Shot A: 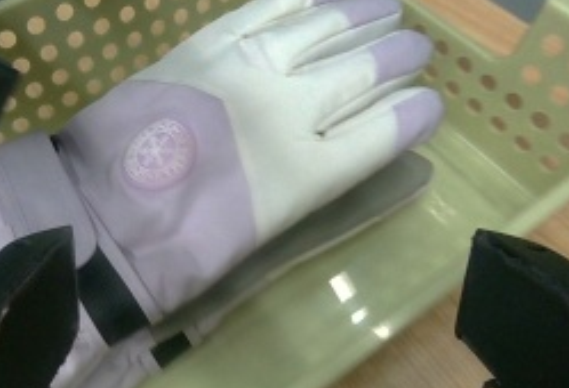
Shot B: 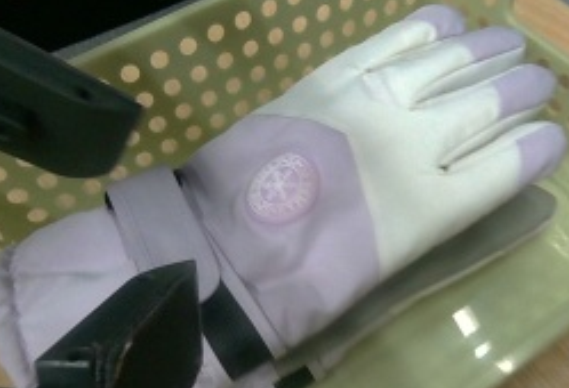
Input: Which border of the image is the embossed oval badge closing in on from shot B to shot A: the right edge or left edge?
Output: Left edge.
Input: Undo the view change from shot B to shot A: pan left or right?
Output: Left.
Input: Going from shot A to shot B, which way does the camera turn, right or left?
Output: Left.
